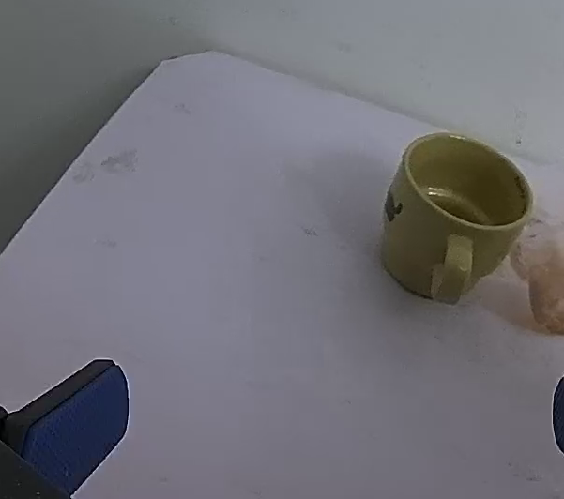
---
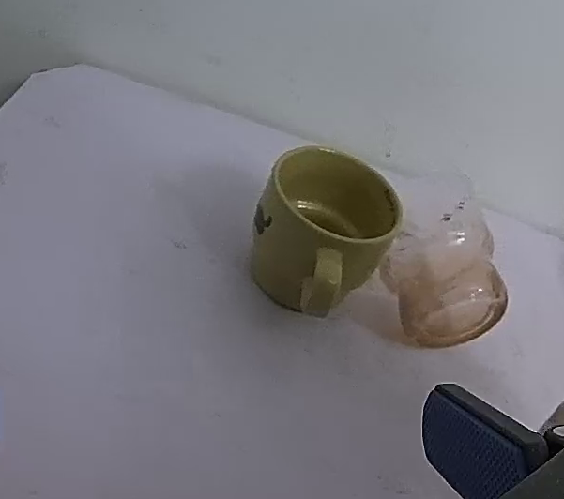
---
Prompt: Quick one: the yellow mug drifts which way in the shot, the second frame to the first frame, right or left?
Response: right

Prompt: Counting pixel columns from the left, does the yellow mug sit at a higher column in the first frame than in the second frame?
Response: yes

